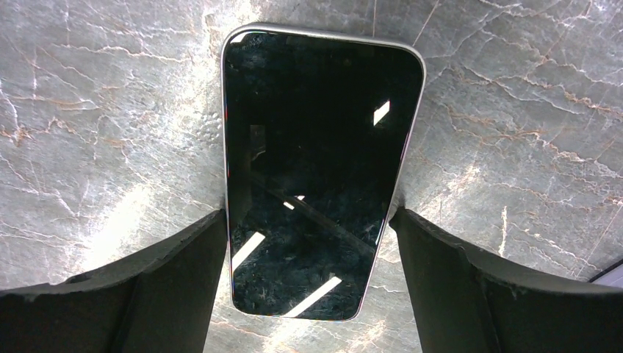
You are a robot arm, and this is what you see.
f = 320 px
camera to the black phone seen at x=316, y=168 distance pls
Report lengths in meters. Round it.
0.13 meters
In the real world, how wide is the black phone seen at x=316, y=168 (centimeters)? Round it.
7 centimeters
